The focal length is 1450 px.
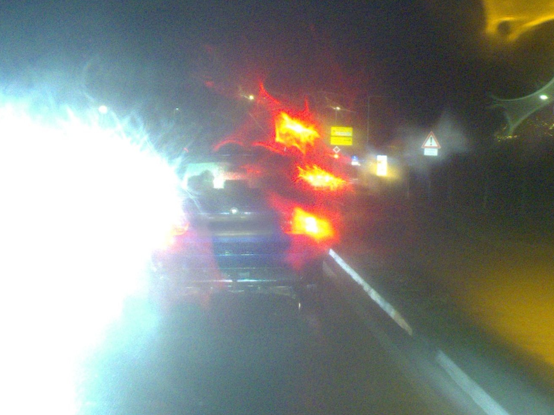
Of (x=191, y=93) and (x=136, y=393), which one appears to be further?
(x=191, y=93)

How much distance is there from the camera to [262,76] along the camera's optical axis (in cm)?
1380

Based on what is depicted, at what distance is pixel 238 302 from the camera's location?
13801 millimetres

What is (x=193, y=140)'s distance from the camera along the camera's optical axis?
13796 mm

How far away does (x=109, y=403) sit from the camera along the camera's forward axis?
9.60 meters

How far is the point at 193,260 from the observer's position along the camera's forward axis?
1372cm

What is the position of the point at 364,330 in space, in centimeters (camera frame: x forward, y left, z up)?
(1380, -82, -116)

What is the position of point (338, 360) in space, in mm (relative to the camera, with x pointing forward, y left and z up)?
(11791, -496, -1228)

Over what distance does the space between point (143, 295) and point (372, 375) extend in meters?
3.69

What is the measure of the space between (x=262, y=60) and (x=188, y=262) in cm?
202

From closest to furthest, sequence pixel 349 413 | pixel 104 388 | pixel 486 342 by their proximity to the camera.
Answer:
pixel 349 413 → pixel 104 388 → pixel 486 342

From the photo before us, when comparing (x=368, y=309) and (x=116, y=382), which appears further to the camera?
(x=368, y=309)

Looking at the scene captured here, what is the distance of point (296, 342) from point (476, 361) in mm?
3262

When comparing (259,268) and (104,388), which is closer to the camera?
(104,388)

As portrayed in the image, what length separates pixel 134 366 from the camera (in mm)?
11341

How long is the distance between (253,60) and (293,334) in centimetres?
259

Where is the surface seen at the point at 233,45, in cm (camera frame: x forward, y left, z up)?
(1377, 41, 152)

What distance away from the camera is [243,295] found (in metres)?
13.8

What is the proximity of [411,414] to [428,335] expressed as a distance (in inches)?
120

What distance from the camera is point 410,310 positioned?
14871 mm

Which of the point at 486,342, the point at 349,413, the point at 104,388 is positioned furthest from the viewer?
the point at 486,342

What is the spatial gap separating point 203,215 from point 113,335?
140cm

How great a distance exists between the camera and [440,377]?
35.5 ft
